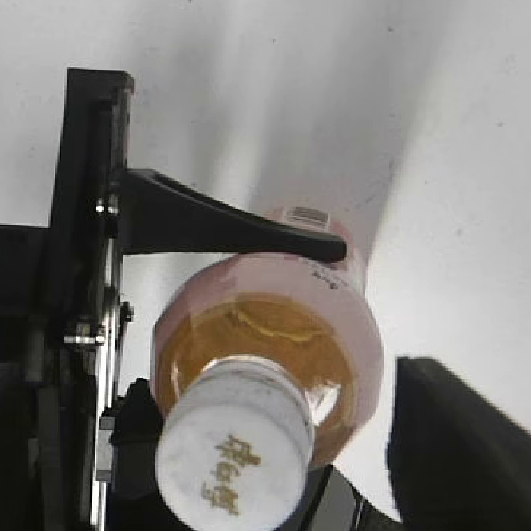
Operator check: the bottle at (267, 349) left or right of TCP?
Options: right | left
right
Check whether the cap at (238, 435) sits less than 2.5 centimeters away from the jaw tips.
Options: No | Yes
Yes
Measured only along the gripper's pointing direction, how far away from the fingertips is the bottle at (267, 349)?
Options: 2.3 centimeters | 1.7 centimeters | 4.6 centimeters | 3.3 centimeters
4.6 centimeters
